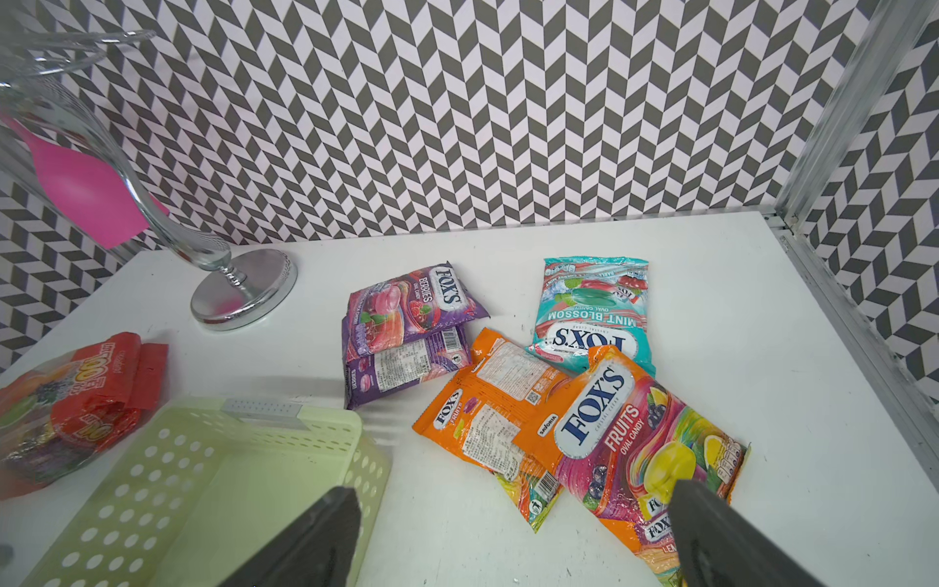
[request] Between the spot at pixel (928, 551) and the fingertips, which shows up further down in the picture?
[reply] the spot at pixel (928, 551)
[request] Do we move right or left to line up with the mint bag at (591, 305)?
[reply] right
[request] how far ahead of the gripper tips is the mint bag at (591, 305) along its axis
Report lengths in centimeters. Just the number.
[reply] 28.7
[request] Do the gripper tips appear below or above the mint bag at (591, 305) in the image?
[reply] below
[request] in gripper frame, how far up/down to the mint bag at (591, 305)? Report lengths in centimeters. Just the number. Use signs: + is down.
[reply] 8.4
